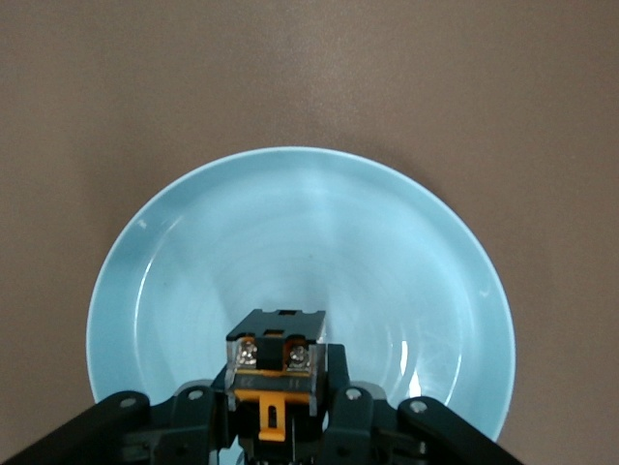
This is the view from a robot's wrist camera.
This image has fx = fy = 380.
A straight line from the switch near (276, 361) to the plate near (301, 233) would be 6.9 centimetres long.
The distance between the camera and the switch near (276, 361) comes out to 11.4 centimetres.
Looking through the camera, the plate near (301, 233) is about 17.0 centimetres away.
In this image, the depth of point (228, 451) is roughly 16.1 centimetres.
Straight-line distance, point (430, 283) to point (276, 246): 7.2 centimetres.
